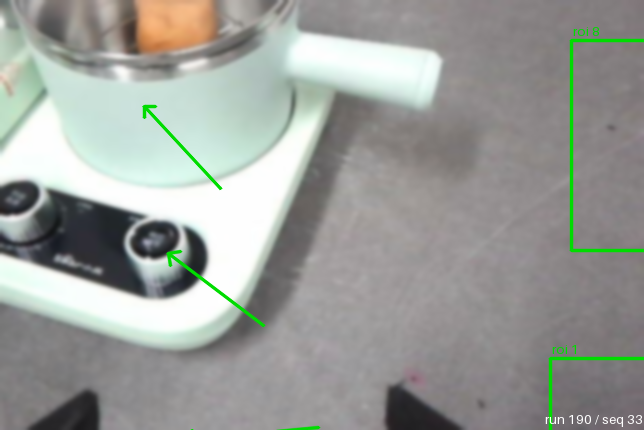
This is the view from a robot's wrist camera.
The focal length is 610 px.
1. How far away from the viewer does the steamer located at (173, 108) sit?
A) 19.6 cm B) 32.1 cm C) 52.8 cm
B) 32.1 cm
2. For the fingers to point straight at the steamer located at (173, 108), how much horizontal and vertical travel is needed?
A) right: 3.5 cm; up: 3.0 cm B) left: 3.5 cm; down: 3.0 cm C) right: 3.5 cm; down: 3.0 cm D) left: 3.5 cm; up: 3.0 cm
D) left: 3.5 cm; up: 3.0 cm
